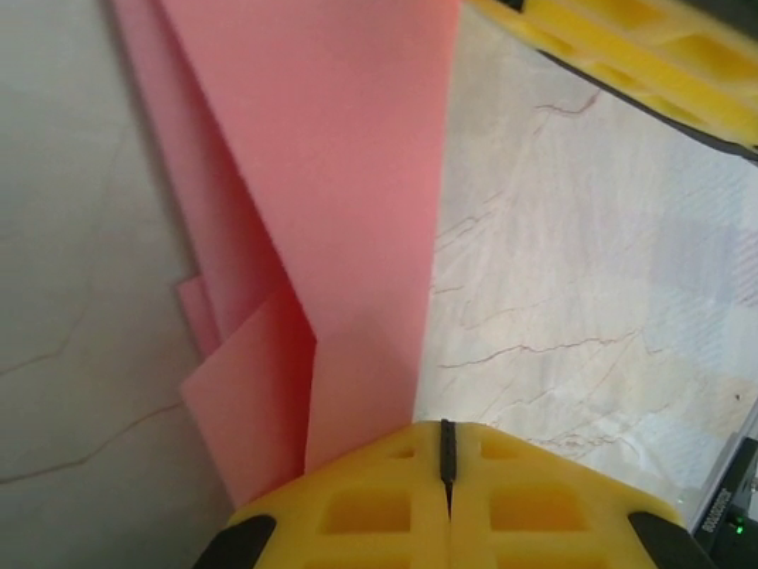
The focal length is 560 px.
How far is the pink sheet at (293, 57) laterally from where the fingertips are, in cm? Around 1.8 cm to the left.
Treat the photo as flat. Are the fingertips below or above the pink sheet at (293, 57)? The fingertips appear below the pink sheet at (293, 57) in the photo.
